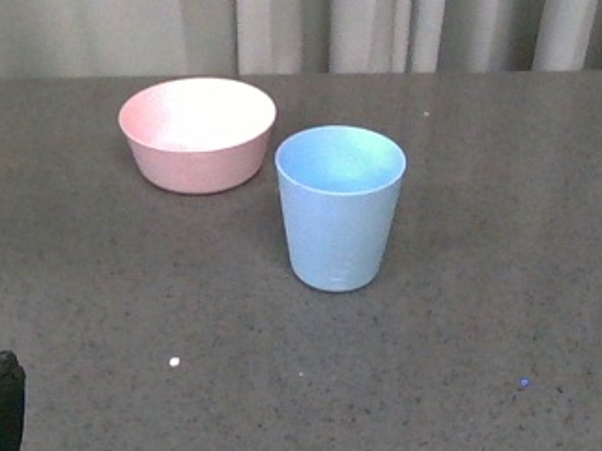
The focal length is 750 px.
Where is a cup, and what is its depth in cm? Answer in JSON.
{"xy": [339, 173], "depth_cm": 48.4}
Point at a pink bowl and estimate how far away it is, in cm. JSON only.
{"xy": [195, 131], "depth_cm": 63.0}
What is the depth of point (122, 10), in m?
0.715
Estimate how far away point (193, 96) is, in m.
0.630
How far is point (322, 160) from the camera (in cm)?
48.1
